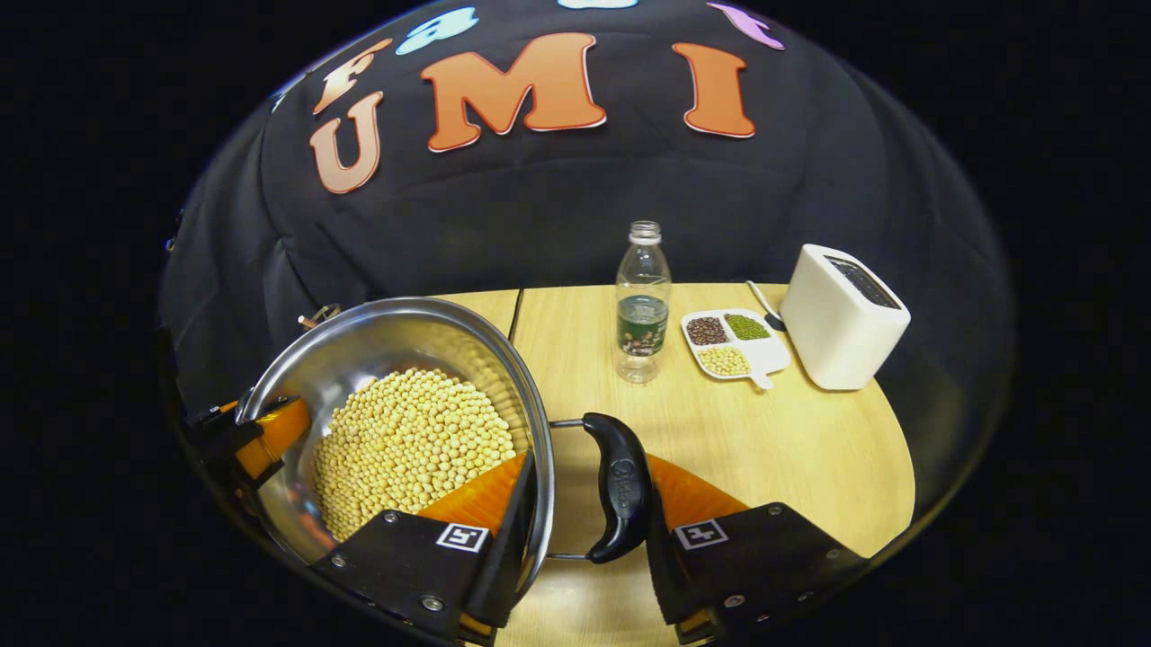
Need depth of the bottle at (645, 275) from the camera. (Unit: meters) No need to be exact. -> 0.28 meters
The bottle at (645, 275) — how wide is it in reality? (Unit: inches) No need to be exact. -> 2 inches
